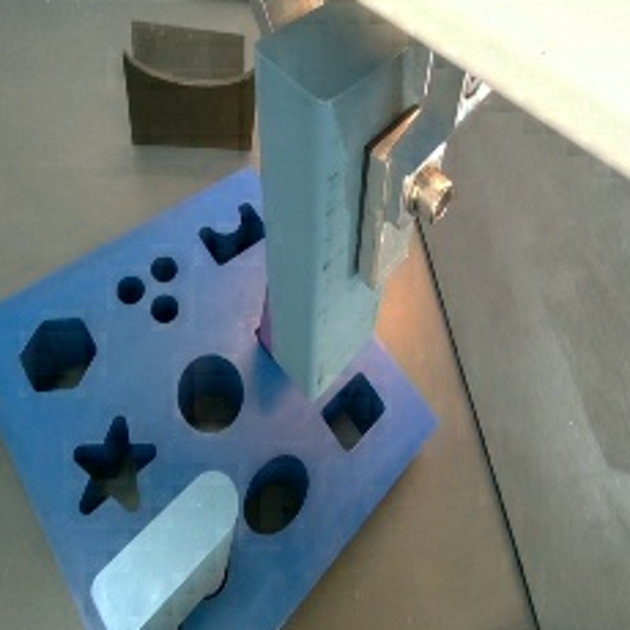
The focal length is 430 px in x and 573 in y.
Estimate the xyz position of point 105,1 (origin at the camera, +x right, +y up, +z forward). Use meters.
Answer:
(-0.253, 0.284, 0.513)

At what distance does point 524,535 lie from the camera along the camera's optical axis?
334 mm

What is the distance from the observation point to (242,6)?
22.60 inches

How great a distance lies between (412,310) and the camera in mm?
417

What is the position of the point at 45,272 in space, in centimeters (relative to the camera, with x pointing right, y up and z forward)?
(-22.0, 2.6, 34.8)

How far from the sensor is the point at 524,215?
0.405 meters

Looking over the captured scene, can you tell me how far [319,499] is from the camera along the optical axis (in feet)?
0.887

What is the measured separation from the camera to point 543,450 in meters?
0.343

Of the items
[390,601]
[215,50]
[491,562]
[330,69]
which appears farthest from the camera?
[215,50]

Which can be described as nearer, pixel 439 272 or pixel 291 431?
pixel 291 431

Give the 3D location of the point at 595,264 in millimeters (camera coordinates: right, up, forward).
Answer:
(238, 32, 359)

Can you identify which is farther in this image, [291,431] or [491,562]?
[491,562]

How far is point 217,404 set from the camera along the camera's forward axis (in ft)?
1.087

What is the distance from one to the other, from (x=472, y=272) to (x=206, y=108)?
286mm

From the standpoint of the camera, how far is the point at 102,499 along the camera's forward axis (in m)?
0.265

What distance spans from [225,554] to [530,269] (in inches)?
12.97

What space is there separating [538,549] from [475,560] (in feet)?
0.160

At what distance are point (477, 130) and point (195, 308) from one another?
33.7cm

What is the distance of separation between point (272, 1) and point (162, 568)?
5.51 inches

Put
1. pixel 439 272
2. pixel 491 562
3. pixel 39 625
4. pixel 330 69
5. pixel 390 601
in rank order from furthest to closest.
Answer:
1. pixel 439 272
2. pixel 491 562
3. pixel 390 601
4. pixel 39 625
5. pixel 330 69

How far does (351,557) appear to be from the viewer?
1.012ft

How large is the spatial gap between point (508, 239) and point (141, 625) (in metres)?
0.384

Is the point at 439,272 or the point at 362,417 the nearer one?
the point at 362,417
